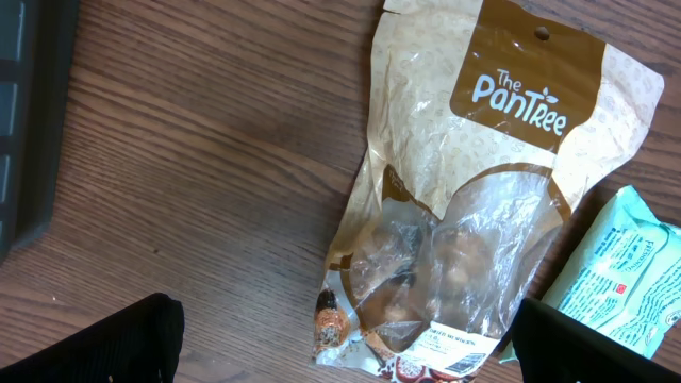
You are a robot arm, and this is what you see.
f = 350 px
Looking down the gripper's axis, the fingertips are behind the brown snack bag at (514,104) by 0.090 m.
To be level with the white barcode label at (450,350), the gripper must still advance 0.060 m.
Along the tool axis, the green packet sits beyond the tool tip by 0.076 m.
Along its own axes, the gripper should go toward the white barcode label at (450,350) by 0.060 m to the right and 0.087 m down.
